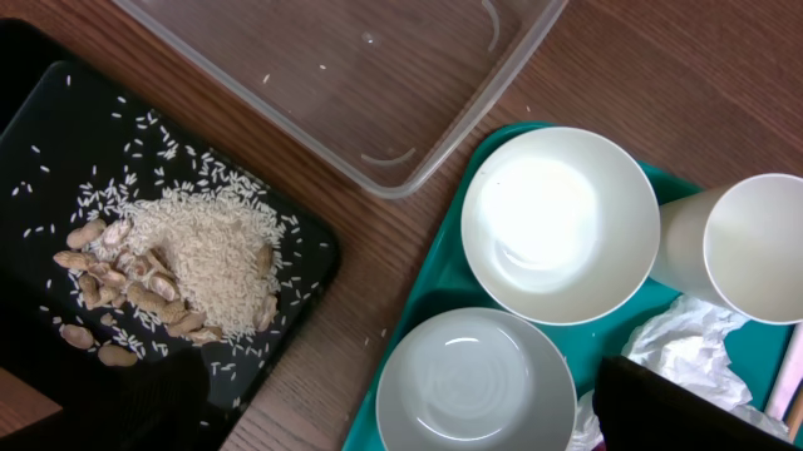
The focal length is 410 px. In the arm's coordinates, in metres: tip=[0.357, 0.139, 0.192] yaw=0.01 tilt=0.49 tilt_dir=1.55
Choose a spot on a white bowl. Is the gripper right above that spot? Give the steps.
White bowl: at (474, 393)
Spot straight below the gripper: (396, 281)
Offset right in the picture ~ 0.056 m
Offset up in the picture ~ -0.078 m
Picture right, in the arm's axes = (cos(yaw), sin(yaw)) = (cos(0.01), sin(0.01)) = (1.000, 0.010)
Picture up, in the arm's axes = (-sin(yaw), cos(yaw)) = (-0.010, 1.000)
Move = offset right * picture right + offset up * picture up = 0.056 * (1.000, 0.010) + (-0.078) * (-0.010, 1.000) = (0.057, -0.077) m
Goal = tip + move = (0.357, 0.139) + (0.057, -0.077) = (0.414, 0.062) m
Distance to move = sqrt(0.057**2 + (-0.077)**2) = 0.096 m
Lined up (within 0.02 m)? 0.096 >= 0.02, so no
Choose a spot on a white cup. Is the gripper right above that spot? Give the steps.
White cup: at (729, 261)
Spot straight below the gripper: (396, 281)
Offset right in the picture ~ 0.210 m
Offset up in the picture ~ 0.020 m
Picture right, in the arm's axes = (cos(yaw), sin(yaw)) = (cos(0.01), sin(0.01)) = (1.000, 0.010)
Picture up, in the arm's axes = (-sin(yaw), cos(yaw)) = (-0.010, 1.000)
Move = offset right * picture right + offset up * picture up = 0.210 * (1.000, 0.010) + 0.020 * (-0.010, 1.000) = (0.210, 0.022) m
Goal = tip + move = (0.357, 0.139) + (0.210, 0.022) = (0.567, 0.161) m
Distance to move = sqrt(0.210**2 + 0.022**2) = 0.211 m
Lined up (within 0.02 m)? 0.211 >= 0.02, so no
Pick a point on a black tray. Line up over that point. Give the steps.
Black tray: at (63, 123)
Spot straight below the gripper: (396, 281)
Offset right in the picture ~ -0.241 m
Offset up in the picture ~ 0.110 m
Picture right, in the arm's axes = (cos(yaw), sin(yaw)) = (cos(0.01), sin(0.01)) = (1.000, 0.010)
Picture up, in the arm's axes = (-sin(yaw), cos(yaw)) = (-0.010, 1.000)
Move = offset right * picture right + offset up * picture up = -0.241 * (1.000, 0.010) + 0.110 * (-0.010, 1.000) = (-0.242, 0.108) m
Goal = tip + move = (0.357, 0.139) + (-0.242, 0.108) = (0.115, 0.247) m
Distance to move = sqrt((-0.242)**2 + 0.108**2) = 0.265 m
Lined up before the move (within 0.02 m)? 0.265 >= 0.02, so no
